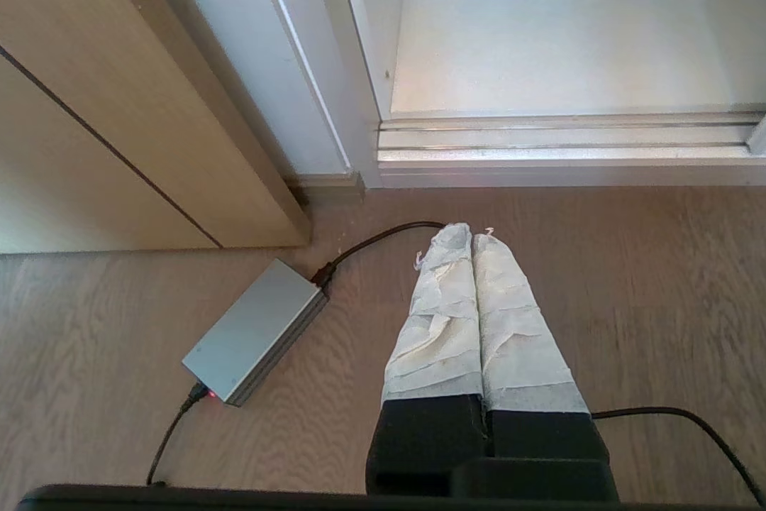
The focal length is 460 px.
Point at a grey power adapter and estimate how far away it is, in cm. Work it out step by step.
Pixel: (238, 352)
Edge pixels: (207, 387), (303, 278)
Span in the image = sqrt((303 - 207)^2 + (387 - 278)^2) = 145 px
Physical span ≈ 20.4 cm
Depth = focal length * physical span / span in the image = 460 * 20.4 / 145 = 64.7 cm
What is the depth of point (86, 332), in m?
0.778
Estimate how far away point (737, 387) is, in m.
0.665
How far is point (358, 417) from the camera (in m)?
0.680
